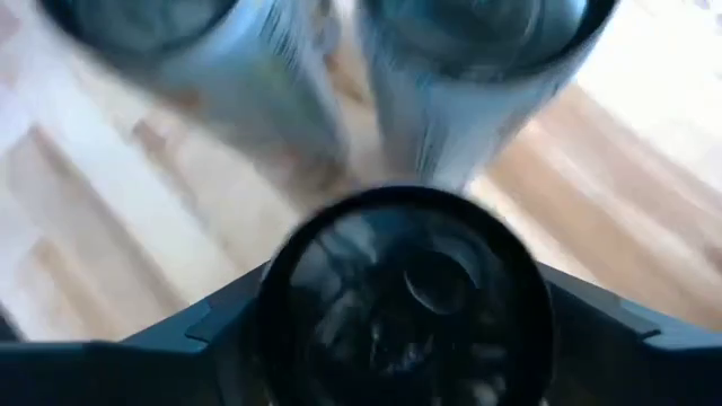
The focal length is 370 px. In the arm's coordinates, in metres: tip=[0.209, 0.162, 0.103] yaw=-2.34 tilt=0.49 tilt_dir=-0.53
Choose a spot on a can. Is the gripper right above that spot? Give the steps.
Can: at (463, 85)
Going straight down, the gripper lands at: (408, 255)
Gap right in the picture ≈ 0.014 m
Gap up in the picture ≈ 0.039 m
Picture right, in the arm's axes = (cos(yaw), sin(yaw)) = (cos(-2.34), sin(-2.34)) = (-0.696, -0.718)
Picture up, in the arm's axes = (-sin(yaw), cos(yaw)) = (0.718, -0.696)
Move = gap right × picture right + gap up × picture up = 0.014 × (-0.696, -0.718) + 0.039 × (0.718, -0.696) = (0.018, -0.037) m
Target = tip + move = (0.209, 0.162) + (0.018, -0.037) = (0.227, 0.125) m
Length of the move = √(0.018² + (-0.037)²) = 0.041 m
Lined up (within 0.02 m)? 0.041 ≥ 0.02, so no
